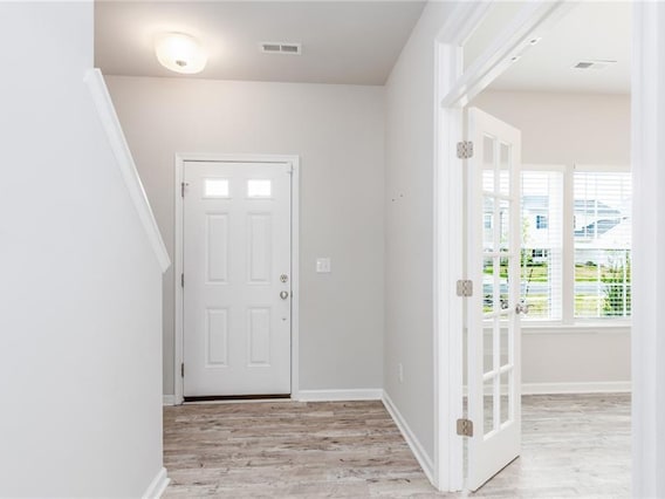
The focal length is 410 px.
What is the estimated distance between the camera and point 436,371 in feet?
7.33

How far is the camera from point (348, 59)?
315 cm

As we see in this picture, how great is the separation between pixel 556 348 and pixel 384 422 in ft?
6.04

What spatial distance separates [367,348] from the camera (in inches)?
145

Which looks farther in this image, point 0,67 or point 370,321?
point 370,321

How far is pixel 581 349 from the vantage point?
3828mm

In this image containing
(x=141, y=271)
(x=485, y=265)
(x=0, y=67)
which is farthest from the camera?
(x=485, y=265)

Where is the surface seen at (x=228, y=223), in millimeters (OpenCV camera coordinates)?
(-896, -227, 3569)

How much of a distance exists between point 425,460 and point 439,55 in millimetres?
2263

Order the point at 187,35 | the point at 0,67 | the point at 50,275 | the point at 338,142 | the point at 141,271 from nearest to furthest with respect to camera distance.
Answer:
1. the point at 0,67
2. the point at 50,275
3. the point at 141,271
4. the point at 187,35
5. the point at 338,142

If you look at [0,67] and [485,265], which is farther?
[485,265]

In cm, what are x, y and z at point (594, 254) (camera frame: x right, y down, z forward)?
(243, 5, 388)

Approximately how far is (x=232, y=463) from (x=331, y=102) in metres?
2.90

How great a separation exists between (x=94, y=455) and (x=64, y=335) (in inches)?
20.4

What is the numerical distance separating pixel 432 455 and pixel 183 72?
3016mm

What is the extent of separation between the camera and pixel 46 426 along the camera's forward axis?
122cm

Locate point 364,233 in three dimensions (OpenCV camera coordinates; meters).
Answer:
(0.29, -0.14, 3.70)

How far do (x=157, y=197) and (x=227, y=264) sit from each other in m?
0.82

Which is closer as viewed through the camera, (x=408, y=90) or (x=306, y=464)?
(x=306, y=464)

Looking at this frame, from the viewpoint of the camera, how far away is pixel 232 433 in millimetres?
2887

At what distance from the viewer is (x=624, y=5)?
8.12 ft

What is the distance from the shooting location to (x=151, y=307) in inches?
80.9

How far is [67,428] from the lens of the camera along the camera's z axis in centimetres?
134
